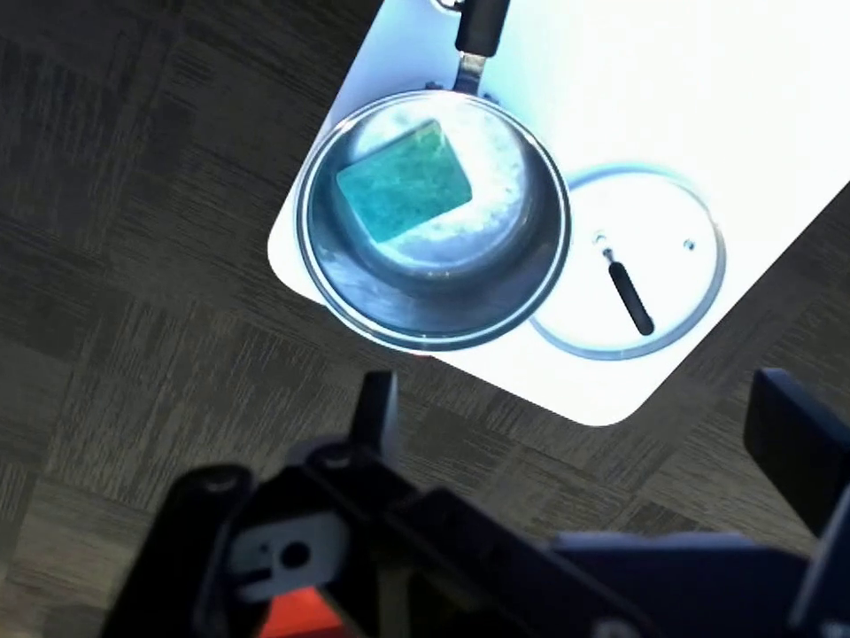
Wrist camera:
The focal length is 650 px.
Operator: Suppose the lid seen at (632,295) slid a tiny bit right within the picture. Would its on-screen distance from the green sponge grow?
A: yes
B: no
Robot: A
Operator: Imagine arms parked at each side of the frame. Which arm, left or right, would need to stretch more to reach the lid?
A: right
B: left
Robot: B
